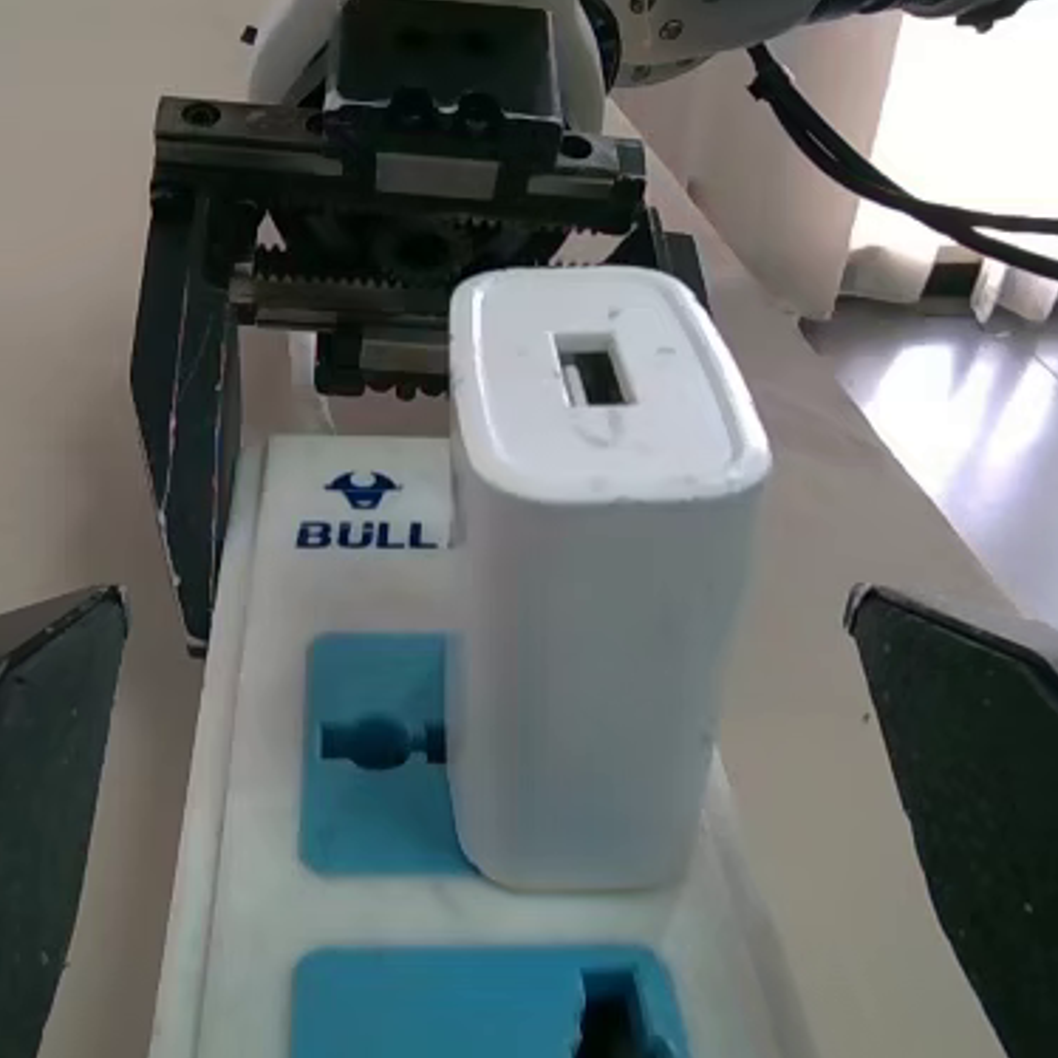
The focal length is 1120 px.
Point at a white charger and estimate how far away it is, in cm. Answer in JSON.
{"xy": [612, 454], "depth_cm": 8.7}
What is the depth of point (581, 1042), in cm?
9.9
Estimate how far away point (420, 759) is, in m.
0.12
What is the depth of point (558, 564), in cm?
8.6
